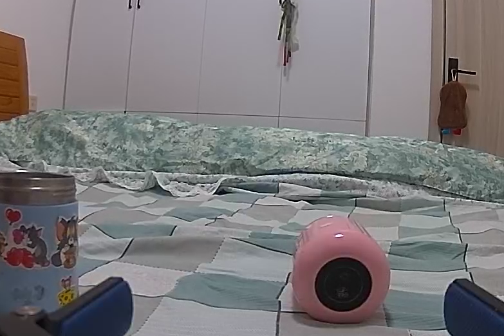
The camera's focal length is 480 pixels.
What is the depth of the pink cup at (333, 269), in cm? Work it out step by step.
Actual size ≈ 7.7 cm
Endpoints: (293, 269), (389, 269)
Size in the image = 389 − 293 = 96 px
Distance from the camera = focal length × actual size ÷ size in the image = 480 × 7.7 ÷ 96 = 38.5 cm
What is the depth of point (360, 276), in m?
0.370
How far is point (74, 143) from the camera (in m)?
1.303
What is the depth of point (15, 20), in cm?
204.8
